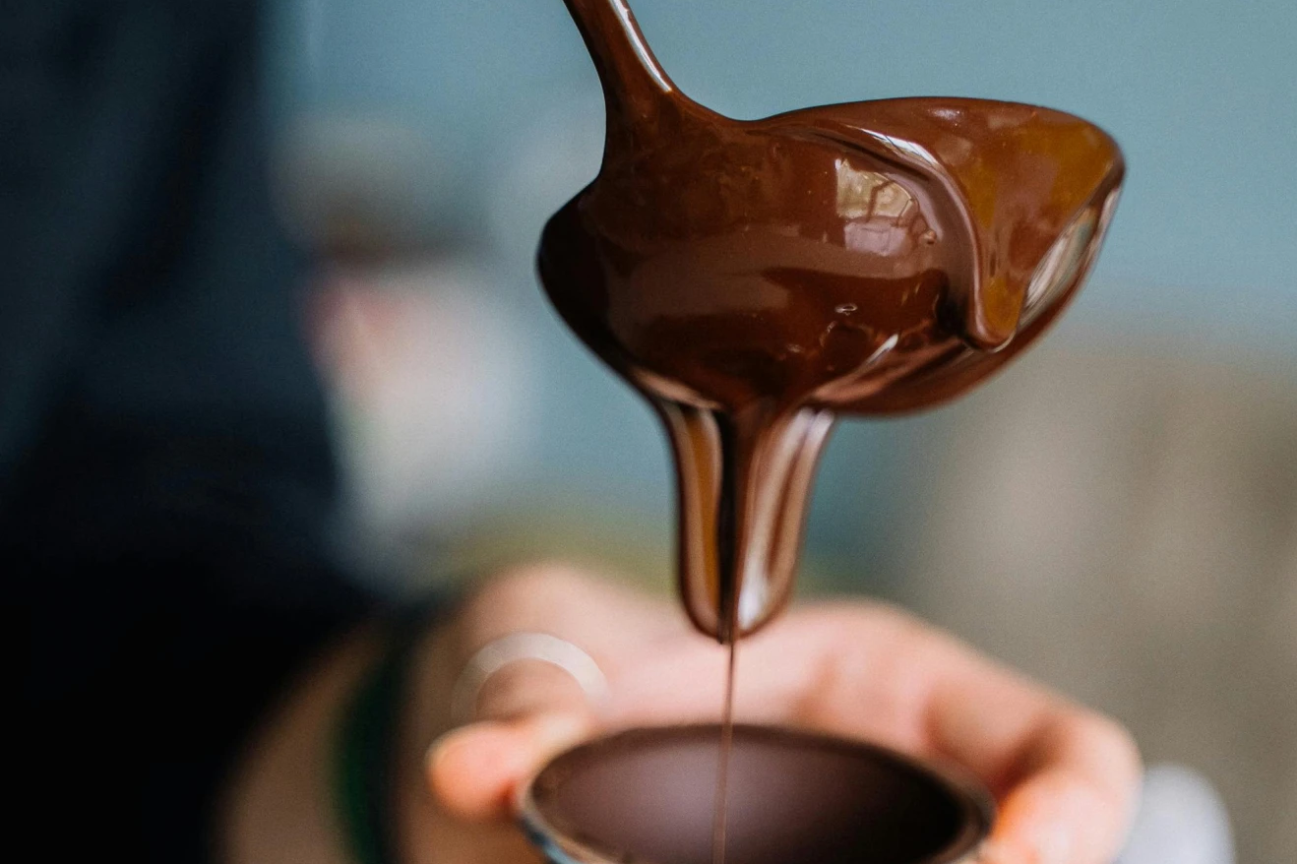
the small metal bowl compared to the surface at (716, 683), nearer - The small metal bowl
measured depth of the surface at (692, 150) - 40.7 centimetres
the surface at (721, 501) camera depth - 44.1 centimetres
